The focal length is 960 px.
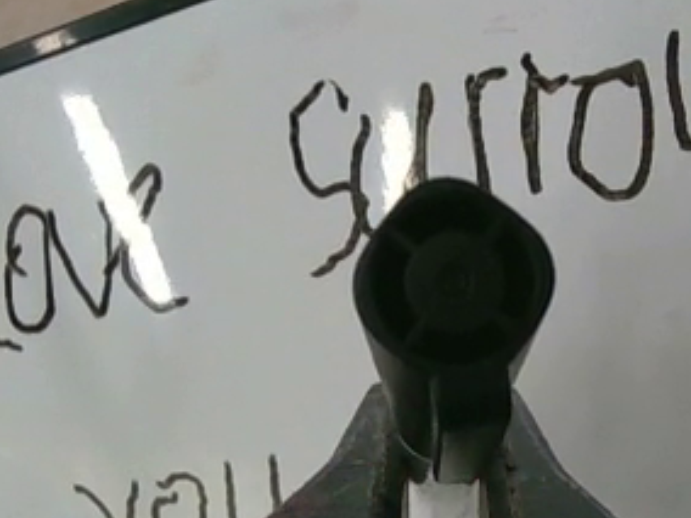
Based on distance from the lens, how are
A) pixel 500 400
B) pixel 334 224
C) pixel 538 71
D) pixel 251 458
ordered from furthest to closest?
1. pixel 251 458
2. pixel 334 224
3. pixel 538 71
4. pixel 500 400

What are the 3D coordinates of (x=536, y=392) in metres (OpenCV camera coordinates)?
(0.042, 0.029, 0.206)

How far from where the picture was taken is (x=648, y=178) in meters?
0.18

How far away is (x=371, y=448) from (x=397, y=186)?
0.10 m

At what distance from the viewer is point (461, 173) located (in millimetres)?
201

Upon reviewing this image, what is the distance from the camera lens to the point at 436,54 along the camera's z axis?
0.20 metres

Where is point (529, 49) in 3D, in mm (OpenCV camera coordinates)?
(37, -42, 189)

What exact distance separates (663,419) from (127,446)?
137 millimetres

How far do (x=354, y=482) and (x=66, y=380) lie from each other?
169 mm

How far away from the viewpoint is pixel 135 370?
24.7cm

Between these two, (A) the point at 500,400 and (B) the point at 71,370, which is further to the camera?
(B) the point at 71,370

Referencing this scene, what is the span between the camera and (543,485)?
9.8 cm

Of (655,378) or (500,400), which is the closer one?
(500,400)

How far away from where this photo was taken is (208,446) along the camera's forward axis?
0.24m

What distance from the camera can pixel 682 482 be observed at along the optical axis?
0.20 metres

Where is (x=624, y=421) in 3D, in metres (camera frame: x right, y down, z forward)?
(0.060, 0.035, 0.200)

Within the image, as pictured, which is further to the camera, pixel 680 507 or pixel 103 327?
pixel 103 327

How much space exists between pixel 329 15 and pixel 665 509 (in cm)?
12.9

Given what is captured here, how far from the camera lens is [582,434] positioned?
0.20 metres

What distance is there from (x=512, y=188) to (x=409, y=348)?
120mm

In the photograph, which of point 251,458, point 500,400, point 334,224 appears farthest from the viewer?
point 251,458

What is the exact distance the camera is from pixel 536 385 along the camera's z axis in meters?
0.20

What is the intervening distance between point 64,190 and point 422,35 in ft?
0.33
